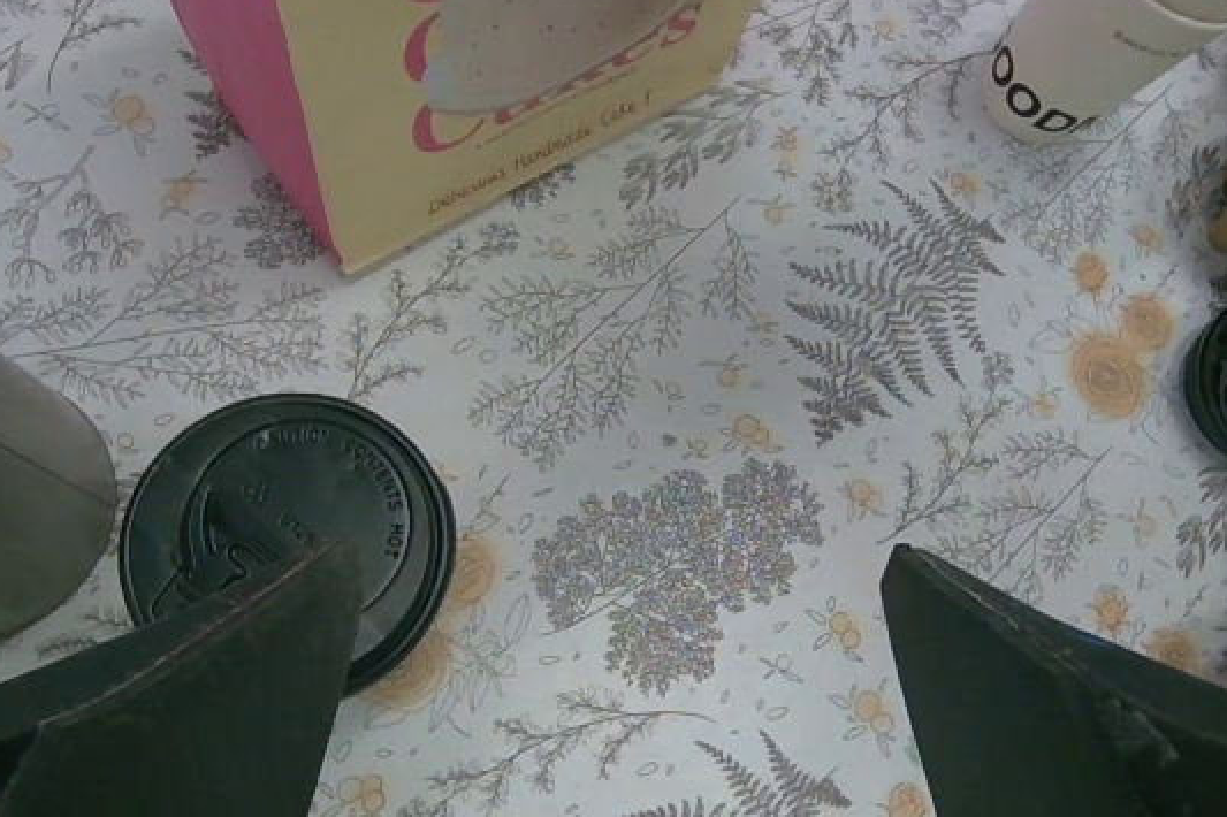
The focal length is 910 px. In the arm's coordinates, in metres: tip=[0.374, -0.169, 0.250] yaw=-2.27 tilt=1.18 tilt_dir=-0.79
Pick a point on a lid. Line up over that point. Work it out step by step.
Lid: pixel (277, 472)
Going straight down, the gripper lands at: (511, 660)
Gap right in the picture ≈ -0.076 m
Gap up in the picture ≈ 0.041 m
Picture right, in the arm's axes = (cos(yaw), sin(yaw)) = (cos(-2.27), sin(-2.27)) = (-0.644, -0.765)
Picture up, in the arm's axes = (-sin(yaw), cos(yaw)) = (0.765, -0.644)
Move = gap right × picture right + gap up × picture up = -0.076 × (-0.644, -0.765) + 0.041 × (0.765, -0.644) = (0.080, 0.032) m
New position = tip + move = (0.374, -0.169) + (0.080, 0.032) = (0.454, -0.137) m
Distance to move = √(0.080² + 0.032²) = 0.086 m
Lined up to begin with (within 0.02 m)? 0.086 ≥ 0.02, so no
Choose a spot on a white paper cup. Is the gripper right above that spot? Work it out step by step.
White paper cup: pixel (1092, 40)
Going straight down, the gripper lands at: (511, 660)
Gap right in the picture ≈ 0.239 m
Gap up in the picture ≈ 0.268 m
Picture right, in the arm's axes = (cos(yaw), sin(yaw)) = (cos(-2.27), sin(-2.27)) = (-0.644, -0.765)
Picture up, in the arm's axes = (-sin(yaw), cos(yaw)) = (0.765, -0.644)
Move = gap right × picture right + gap up × picture up = 0.239 × (-0.644, -0.765) + 0.268 × (0.765, -0.644) = (0.051, -0.355) m
New position = tip + move = (0.374, -0.169) + (0.051, -0.355) = (0.425, -0.524) m
Distance to move = √(0.051² + (-0.355)²) = 0.359 m
Lined up (within 0.02 m)? 0.359 ≥ 0.02, so no
